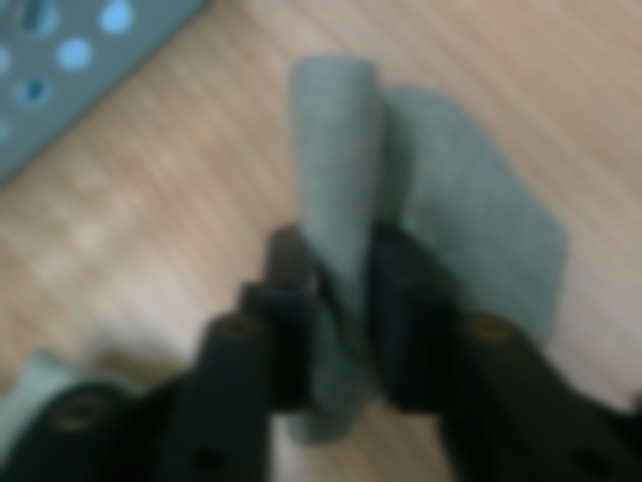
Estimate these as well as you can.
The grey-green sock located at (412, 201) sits 4 inches from the camera.
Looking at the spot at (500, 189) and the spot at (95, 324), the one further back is the spot at (95, 324).
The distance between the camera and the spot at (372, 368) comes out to 4 inches.
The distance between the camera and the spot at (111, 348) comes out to 5 inches.
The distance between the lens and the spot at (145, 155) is 5 inches.
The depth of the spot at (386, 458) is 4 inches.
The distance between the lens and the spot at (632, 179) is 5 inches.
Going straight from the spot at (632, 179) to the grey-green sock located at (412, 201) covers 3 inches.
